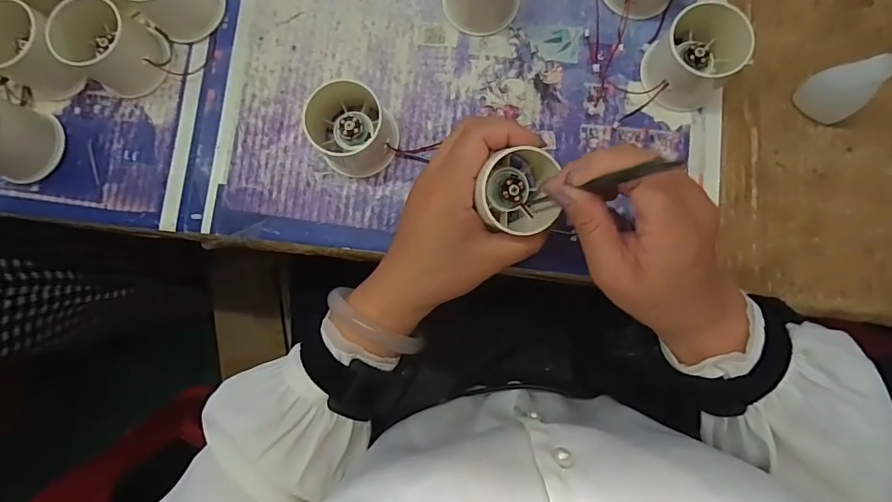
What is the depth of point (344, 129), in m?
0.305
